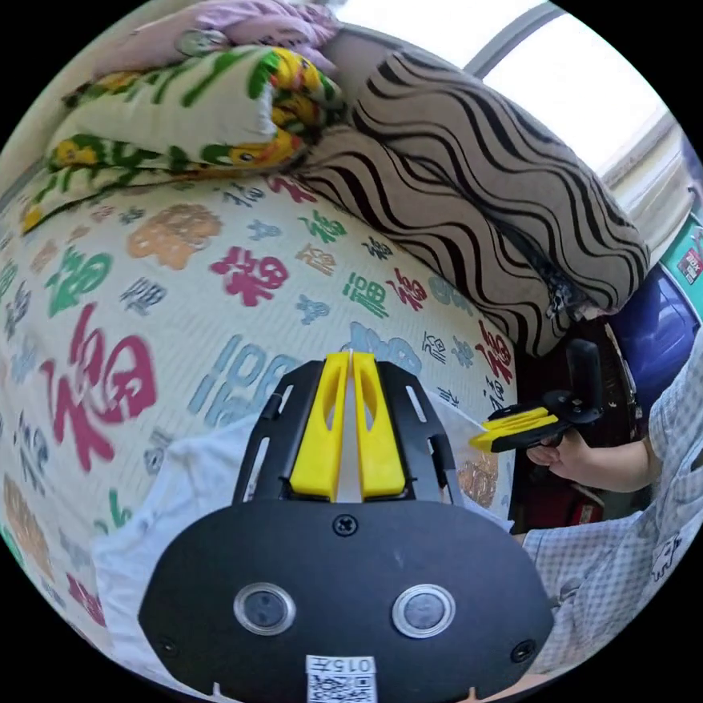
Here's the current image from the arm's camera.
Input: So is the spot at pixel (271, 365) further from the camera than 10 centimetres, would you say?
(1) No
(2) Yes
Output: 2
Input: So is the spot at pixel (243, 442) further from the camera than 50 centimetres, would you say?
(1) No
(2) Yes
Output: 1
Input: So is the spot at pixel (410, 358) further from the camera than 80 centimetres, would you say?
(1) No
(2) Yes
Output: 1
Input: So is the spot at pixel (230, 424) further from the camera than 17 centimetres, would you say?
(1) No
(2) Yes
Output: 2
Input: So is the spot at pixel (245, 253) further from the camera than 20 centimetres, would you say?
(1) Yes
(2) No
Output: 1
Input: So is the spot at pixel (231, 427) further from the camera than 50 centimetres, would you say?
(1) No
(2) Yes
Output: 1
